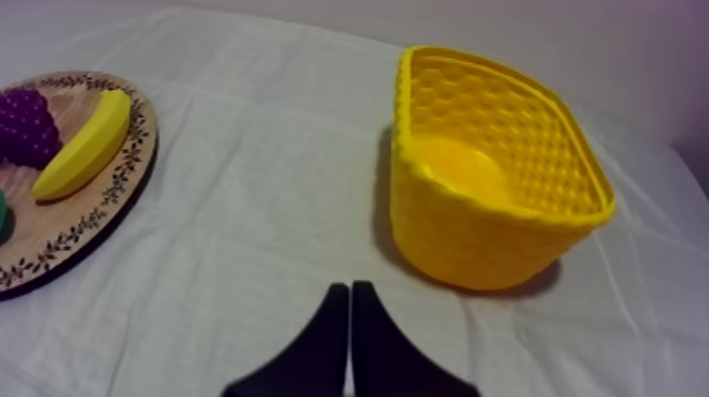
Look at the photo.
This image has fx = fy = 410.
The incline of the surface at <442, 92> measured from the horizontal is 84°.
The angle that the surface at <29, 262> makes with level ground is 8°.
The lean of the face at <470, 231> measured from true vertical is 6°.
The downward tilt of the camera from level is 46°.
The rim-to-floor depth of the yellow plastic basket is 10.0 cm.
